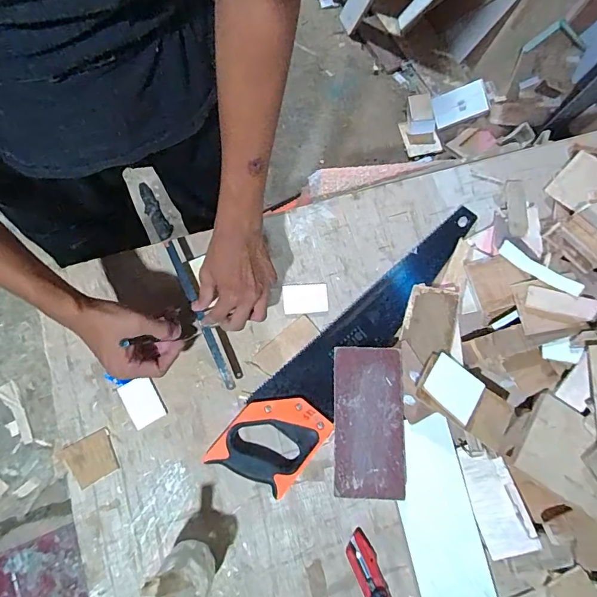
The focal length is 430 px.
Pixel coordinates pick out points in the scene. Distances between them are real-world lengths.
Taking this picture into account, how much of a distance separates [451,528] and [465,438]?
0.396ft

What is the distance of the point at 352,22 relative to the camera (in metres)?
1.51

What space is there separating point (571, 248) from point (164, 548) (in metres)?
0.69

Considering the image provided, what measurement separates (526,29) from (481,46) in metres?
0.17

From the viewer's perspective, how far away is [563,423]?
57.0cm

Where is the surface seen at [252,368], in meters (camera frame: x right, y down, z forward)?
(-0.065, 0.100, 0.609)

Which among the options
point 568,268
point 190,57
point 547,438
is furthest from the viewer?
point 568,268

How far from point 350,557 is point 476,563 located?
16.6cm

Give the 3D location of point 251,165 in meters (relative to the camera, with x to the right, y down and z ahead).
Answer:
(-0.051, -0.142, 0.456)

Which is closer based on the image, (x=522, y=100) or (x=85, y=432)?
(x=85, y=432)

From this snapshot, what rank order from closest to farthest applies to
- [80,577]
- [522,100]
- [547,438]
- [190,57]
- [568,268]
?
1. [190,57]
2. [547,438]
3. [568,268]
4. [80,577]
5. [522,100]

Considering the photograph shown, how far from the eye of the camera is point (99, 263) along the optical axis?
0.62m

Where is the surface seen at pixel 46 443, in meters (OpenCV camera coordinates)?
(-0.705, 0.407, 1.196)

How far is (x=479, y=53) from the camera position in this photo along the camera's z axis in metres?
1.48

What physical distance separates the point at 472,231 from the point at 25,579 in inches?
49.46

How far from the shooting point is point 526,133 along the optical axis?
54.45 inches

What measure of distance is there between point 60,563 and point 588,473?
3.765ft

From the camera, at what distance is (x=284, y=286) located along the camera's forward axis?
2.075ft

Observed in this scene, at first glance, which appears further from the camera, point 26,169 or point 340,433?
point 340,433

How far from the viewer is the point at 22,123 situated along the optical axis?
1.268 feet

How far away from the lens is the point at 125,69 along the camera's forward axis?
373 mm

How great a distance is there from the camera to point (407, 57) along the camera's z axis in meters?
1.55
